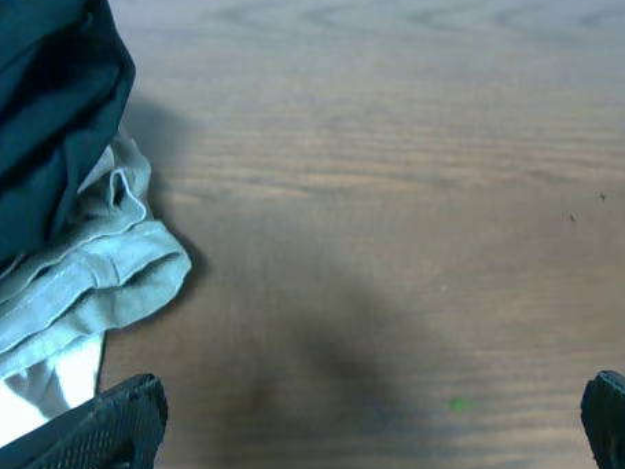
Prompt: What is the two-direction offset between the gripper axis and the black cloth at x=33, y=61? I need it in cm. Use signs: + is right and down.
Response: (-13.7, -5.8)

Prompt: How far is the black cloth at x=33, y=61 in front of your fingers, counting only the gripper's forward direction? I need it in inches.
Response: 4.6

